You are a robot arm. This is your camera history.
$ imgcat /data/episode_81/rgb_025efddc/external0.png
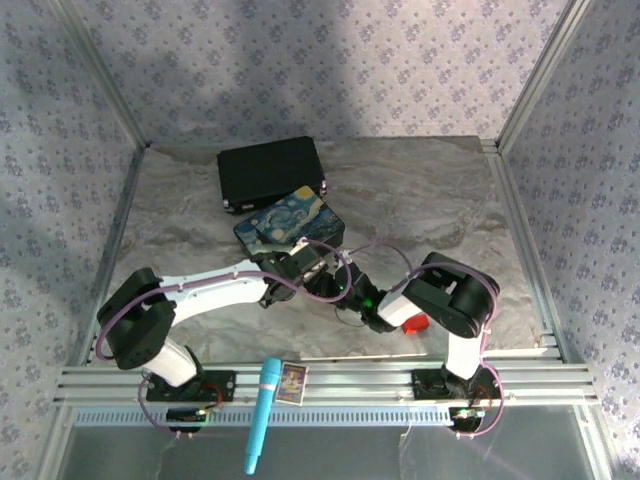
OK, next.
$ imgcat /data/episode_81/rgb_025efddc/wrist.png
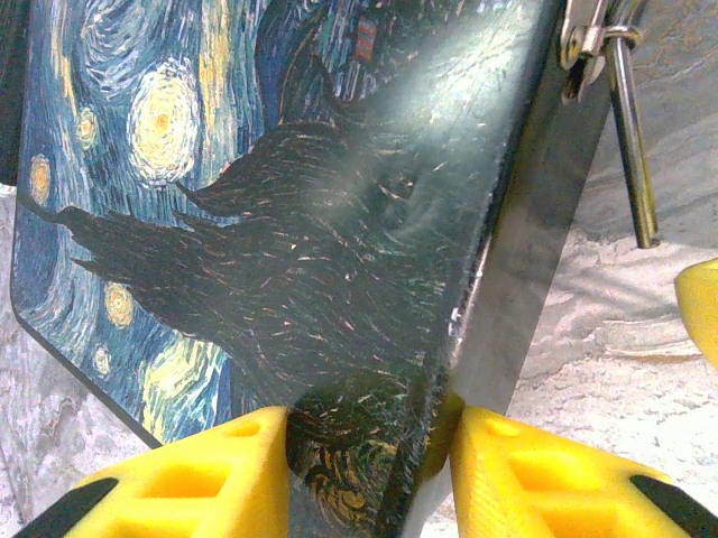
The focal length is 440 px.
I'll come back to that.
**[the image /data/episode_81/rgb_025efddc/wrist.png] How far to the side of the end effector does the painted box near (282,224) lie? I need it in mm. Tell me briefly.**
Should be 19 mm left.

